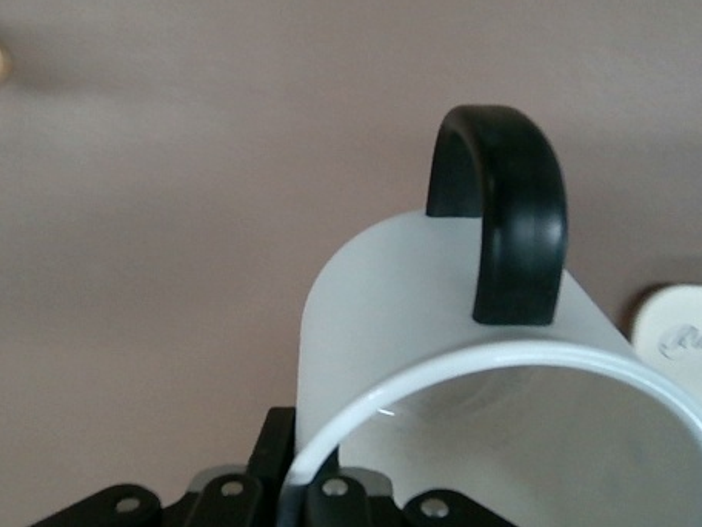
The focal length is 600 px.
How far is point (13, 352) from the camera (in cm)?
44.9
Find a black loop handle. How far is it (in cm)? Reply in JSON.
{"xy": [494, 165], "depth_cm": 11.2}
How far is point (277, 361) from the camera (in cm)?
45.7
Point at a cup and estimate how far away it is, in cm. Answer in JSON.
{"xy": [522, 404], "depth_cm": 19.4}
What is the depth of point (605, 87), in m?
0.423
